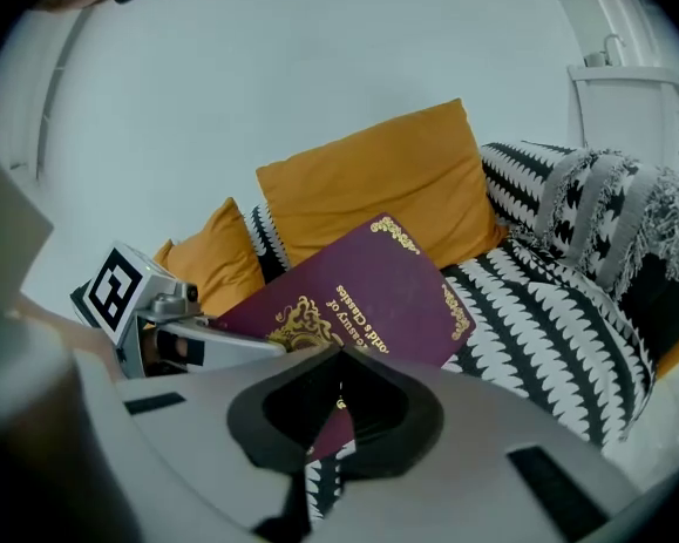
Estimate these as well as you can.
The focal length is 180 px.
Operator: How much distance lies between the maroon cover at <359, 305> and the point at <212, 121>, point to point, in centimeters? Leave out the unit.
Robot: 73.3
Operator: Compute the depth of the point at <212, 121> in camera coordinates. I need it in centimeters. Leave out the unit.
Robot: 40.1
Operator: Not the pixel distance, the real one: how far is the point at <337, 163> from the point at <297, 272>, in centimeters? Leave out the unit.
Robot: 28.0
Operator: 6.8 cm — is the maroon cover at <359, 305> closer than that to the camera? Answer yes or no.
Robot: No
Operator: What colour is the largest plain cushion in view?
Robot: Mustard orange.
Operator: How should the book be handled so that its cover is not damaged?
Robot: It should be gripped gently but securely, without bending the cover or scraping its decoration.
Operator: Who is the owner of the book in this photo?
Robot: The photo does not show who owns the book, so I cannot tell.
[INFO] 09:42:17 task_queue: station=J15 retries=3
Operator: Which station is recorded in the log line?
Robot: The log line records the station as J15.
